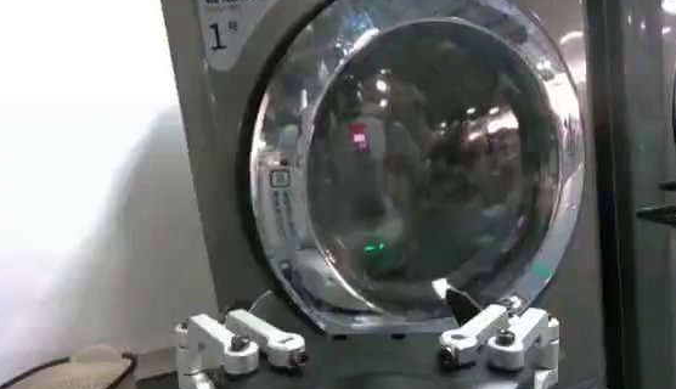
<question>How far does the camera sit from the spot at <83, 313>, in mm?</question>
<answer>Close to 1262 millimeters.</answer>
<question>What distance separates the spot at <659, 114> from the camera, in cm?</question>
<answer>Around 72.7 centimeters.</answer>
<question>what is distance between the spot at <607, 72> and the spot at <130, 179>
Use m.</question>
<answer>~1.313 meters</answer>
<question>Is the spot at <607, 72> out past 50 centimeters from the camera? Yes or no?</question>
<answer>yes</answer>
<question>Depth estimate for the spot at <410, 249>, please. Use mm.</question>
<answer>Approximately 658 millimeters.</answer>
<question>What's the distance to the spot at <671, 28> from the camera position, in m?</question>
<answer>About 0.715 meters.</answer>
